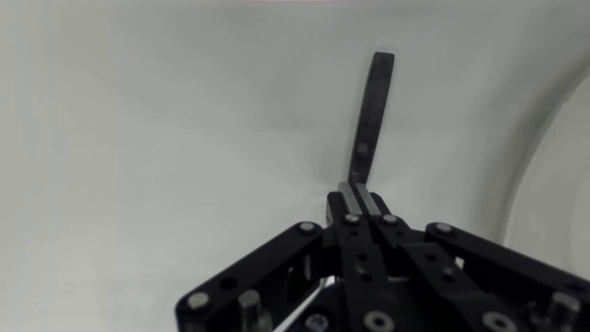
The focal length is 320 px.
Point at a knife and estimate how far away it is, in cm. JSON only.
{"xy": [372, 110], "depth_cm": 15.8}
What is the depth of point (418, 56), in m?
0.15
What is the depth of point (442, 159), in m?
0.17
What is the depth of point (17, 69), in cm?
15.8
